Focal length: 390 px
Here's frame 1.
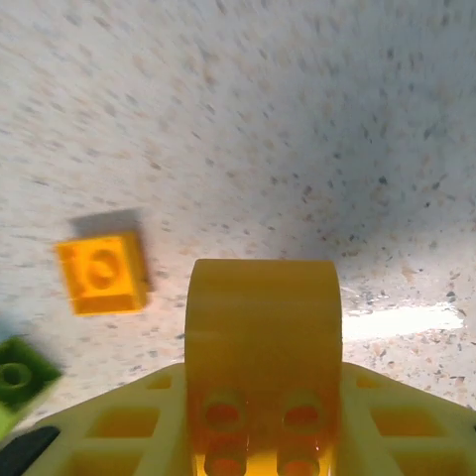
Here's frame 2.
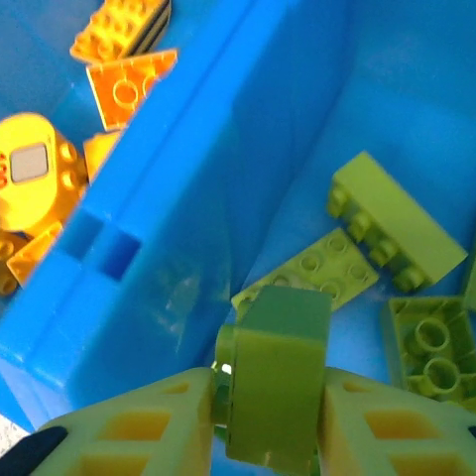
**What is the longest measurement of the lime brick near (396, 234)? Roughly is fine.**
I'd put the lime brick near (396, 234) at 64 millimeters.

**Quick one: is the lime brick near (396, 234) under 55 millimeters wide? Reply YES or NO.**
YES

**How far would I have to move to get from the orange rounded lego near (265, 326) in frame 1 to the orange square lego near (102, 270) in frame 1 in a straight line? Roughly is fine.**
Straight line: 102 millimeters.

